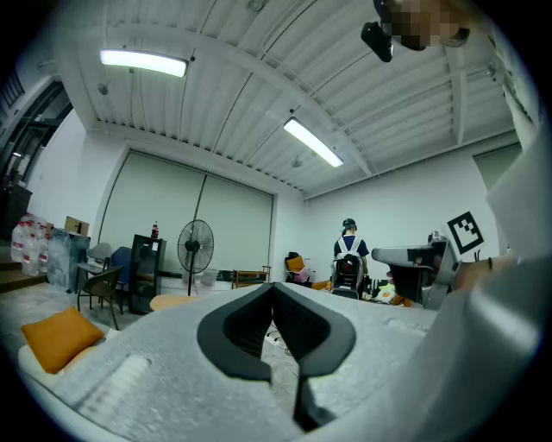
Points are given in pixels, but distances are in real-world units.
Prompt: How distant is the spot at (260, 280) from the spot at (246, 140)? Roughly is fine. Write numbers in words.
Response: Two hundred ninety-seven centimetres.

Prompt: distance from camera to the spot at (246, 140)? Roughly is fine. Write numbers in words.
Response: Two hundred fourteen centimetres.

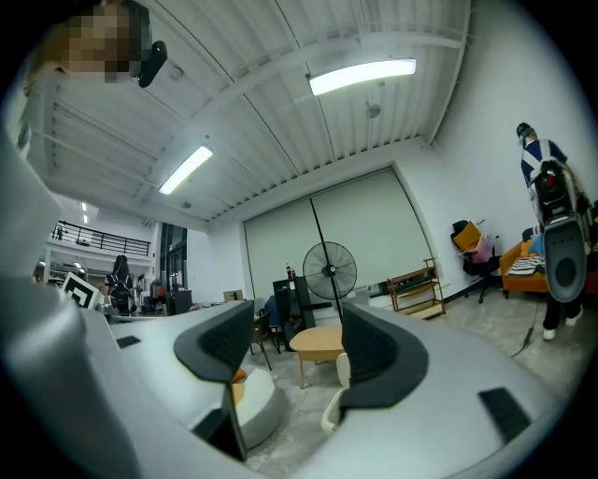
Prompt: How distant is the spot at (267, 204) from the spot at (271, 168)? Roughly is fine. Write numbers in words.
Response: Seventy-nine centimetres.

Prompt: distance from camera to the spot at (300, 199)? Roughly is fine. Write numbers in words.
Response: Two hundred ninety-seven centimetres.

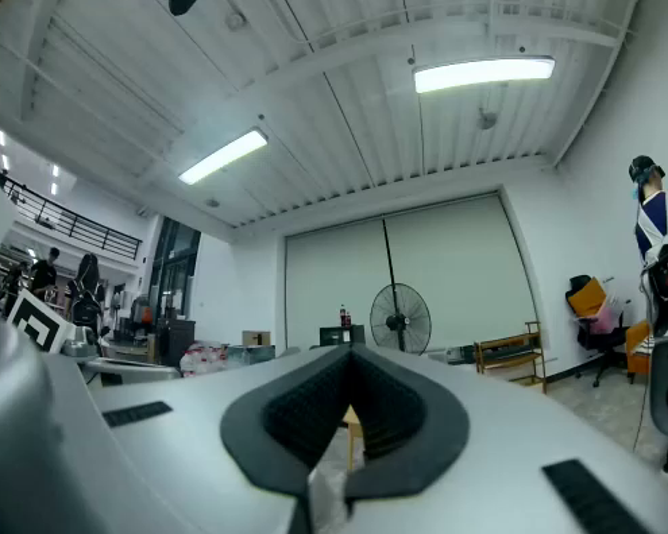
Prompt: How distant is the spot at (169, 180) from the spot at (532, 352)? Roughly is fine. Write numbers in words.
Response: Five hundred two centimetres.

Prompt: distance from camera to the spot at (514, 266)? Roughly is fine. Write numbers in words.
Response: Two hundred five centimetres.

